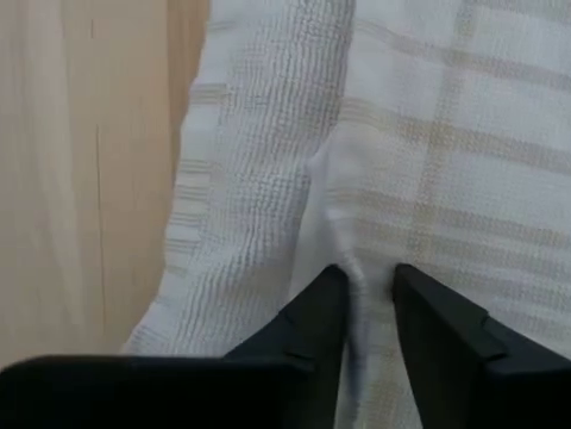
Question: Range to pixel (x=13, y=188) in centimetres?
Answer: ~13.4 cm

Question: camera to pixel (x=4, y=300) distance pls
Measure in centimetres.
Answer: ~13.4 cm

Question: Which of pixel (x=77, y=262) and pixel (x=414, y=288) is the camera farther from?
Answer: Pixel (x=77, y=262)

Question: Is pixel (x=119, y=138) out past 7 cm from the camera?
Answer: Yep

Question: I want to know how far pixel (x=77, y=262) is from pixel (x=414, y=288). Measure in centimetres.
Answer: ~10.7 cm

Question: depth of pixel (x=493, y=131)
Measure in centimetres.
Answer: ~11.4 cm

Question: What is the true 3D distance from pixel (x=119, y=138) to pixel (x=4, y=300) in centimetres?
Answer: ~6.5 cm

